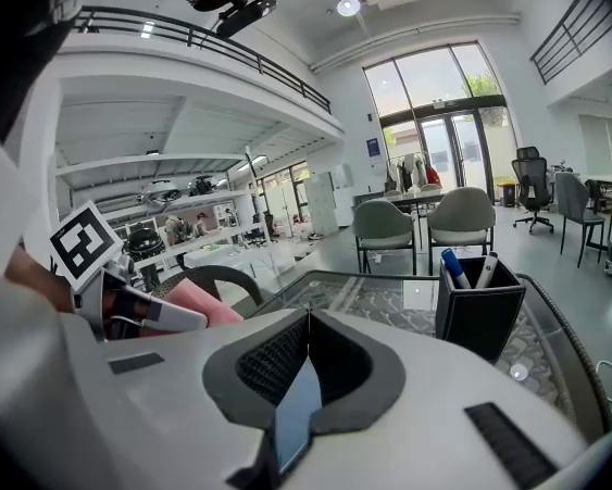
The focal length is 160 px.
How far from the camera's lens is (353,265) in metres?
2.05

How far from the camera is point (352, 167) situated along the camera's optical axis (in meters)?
4.21

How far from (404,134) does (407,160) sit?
2.788 ft

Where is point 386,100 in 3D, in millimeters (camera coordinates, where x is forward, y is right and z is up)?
(3189, 2181, 3848)

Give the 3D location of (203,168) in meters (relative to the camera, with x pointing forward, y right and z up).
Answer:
(1.774, -1.314, 0.948)

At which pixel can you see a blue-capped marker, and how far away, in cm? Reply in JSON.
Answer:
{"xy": [454, 268], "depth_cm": 17.6}

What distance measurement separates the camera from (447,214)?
82.6 cm

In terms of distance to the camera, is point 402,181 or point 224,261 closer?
point 224,261

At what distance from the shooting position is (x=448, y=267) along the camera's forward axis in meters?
0.18

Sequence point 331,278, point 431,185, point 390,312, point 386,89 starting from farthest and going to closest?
point 386,89
point 431,185
point 331,278
point 390,312

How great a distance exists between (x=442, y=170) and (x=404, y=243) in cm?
374.8

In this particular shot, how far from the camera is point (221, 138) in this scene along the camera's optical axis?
9.543 ft

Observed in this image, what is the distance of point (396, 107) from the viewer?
313.3cm

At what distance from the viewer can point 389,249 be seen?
48.61 inches

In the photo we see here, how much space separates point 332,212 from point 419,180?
2.43 m

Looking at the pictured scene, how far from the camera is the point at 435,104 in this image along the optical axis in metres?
2.57

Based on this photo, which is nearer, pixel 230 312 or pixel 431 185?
pixel 230 312

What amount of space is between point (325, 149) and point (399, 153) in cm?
214.9
